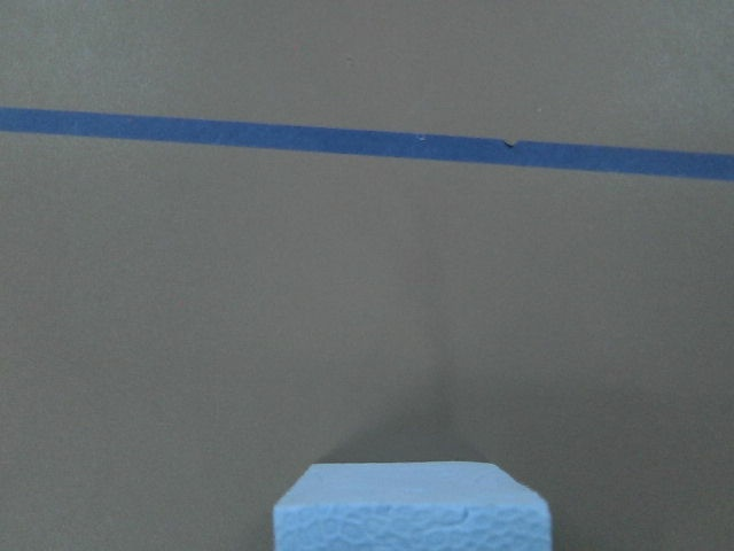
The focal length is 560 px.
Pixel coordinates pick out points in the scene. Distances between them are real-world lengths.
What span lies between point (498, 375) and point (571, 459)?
0.116 ft

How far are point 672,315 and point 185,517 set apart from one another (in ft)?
0.561

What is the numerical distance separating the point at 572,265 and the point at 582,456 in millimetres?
62

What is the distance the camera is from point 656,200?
0.637 feet

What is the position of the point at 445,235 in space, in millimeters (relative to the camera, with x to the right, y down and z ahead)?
(10, -13, 191)

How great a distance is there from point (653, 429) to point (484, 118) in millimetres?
119

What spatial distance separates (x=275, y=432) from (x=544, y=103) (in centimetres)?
14.5

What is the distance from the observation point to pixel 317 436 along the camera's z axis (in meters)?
0.180

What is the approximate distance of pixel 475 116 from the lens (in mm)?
198

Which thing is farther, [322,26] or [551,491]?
[322,26]

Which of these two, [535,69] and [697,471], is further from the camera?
[535,69]

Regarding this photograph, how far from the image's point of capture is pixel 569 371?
18.4 cm

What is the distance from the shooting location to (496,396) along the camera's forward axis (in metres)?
0.182

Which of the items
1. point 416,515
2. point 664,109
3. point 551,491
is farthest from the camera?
point 664,109

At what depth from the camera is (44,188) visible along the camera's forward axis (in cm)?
19.8

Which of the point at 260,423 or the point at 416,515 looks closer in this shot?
the point at 416,515

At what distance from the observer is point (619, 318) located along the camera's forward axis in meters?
0.187

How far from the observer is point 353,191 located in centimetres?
19.4

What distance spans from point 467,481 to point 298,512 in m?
0.050

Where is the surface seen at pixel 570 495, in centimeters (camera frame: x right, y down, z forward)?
(4.9, 7.0, 17.8)

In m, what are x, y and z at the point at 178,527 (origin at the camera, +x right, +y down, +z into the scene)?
(-0.075, 0.080, 0.176)

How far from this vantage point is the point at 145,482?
178mm

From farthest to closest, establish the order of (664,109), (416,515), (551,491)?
(664,109) > (551,491) > (416,515)
